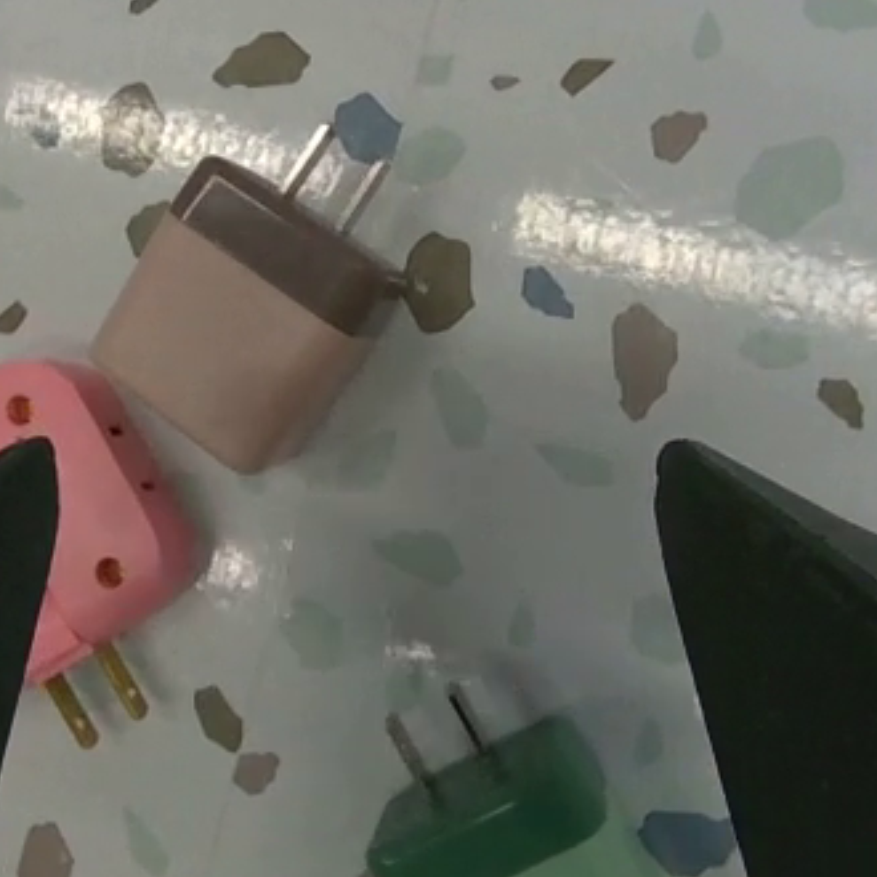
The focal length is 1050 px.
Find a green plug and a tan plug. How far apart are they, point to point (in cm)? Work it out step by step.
Green plug: pixel (516, 846), depth ~ 17.0 cm
Tan plug: pixel (243, 320), depth ~ 18.2 cm
Gap across the image ~ 9.8 cm
Depth gap = 18.2 - 17.0 = 1.2 cm
Distance = sqrt(gap across the image**2 + depth gap**2) = sqrt(9.8**2 + 1.2**2) = 9.9 cm
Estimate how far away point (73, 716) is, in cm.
21.0
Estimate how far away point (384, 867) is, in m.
0.17
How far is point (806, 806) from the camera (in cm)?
10.0
